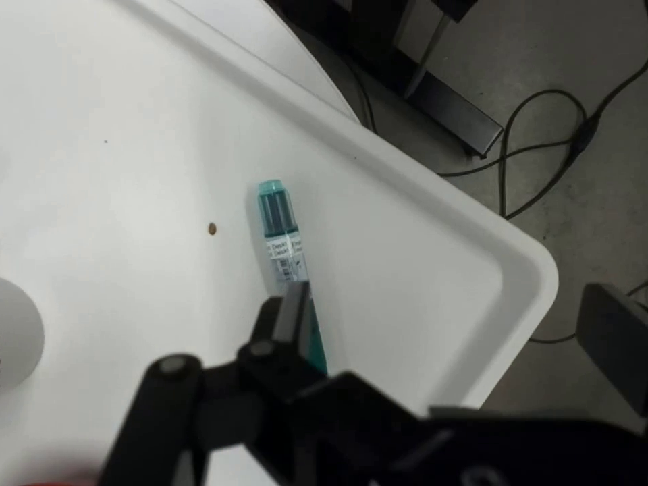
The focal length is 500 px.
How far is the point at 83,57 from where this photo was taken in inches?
12.76

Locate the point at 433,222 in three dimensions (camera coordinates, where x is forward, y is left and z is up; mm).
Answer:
(325, -72, 14)

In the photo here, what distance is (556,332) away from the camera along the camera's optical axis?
1.10 meters

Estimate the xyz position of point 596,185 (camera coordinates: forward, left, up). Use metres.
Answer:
(1.061, -0.598, 0.125)

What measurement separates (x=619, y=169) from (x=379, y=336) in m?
0.97

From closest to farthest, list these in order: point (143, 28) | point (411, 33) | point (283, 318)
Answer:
point (283, 318) → point (143, 28) → point (411, 33)

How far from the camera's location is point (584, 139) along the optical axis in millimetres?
1035

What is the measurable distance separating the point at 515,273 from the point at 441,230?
55 mm

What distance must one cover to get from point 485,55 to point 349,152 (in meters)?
0.86

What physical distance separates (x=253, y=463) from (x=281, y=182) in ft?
0.64

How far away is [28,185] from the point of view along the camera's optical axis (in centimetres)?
33.5

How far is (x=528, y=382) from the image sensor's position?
111.9cm

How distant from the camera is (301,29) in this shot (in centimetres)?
103.5

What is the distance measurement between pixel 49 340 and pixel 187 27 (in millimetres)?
227

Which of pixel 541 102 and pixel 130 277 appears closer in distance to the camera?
pixel 130 277

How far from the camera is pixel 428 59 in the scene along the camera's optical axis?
40.79 inches

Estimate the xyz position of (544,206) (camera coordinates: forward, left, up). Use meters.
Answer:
(1.072, -0.487, 0.080)

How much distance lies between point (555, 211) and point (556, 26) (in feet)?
1.28

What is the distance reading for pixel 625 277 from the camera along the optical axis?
1085 mm

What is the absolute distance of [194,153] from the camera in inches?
12.92

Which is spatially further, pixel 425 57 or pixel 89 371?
pixel 425 57

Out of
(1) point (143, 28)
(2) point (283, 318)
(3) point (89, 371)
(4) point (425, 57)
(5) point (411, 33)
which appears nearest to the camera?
(2) point (283, 318)
